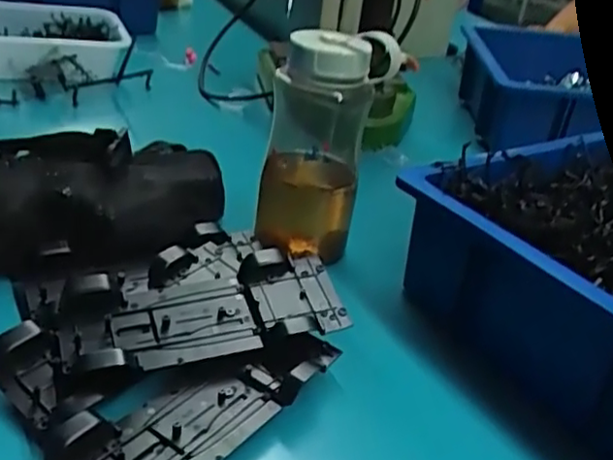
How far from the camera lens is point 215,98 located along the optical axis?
0.942 metres

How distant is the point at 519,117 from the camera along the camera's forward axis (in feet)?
2.815

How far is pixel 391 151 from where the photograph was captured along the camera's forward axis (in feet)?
2.858

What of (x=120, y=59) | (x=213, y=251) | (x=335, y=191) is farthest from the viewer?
(x=120, y=59)

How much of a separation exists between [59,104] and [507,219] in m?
0.604

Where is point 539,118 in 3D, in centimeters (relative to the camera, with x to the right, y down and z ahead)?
(30.6, -14.6, 84.1)

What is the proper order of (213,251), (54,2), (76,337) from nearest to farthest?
(76,337), (213,251), (54,2)

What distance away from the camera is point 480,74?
92.9cm

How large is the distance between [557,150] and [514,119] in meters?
0.243

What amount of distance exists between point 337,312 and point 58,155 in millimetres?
282

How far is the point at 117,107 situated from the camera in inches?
35.56

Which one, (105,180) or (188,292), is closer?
(188,292)

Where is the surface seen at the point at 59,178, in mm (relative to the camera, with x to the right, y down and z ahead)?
(-215, -45, 558)

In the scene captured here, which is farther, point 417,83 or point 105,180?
point 417,83

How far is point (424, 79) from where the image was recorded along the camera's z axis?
40.25 inches

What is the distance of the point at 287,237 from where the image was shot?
0.630 meters

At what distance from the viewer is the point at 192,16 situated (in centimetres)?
138.8

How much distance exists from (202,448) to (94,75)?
0.647 meters

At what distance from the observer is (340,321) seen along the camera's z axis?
18.35 inches

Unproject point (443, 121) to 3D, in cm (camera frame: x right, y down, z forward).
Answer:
(21.9, -17.3, 102.2)

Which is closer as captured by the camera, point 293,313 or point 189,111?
point 293,313

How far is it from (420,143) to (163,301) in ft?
1.874

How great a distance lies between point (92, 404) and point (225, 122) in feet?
1.959
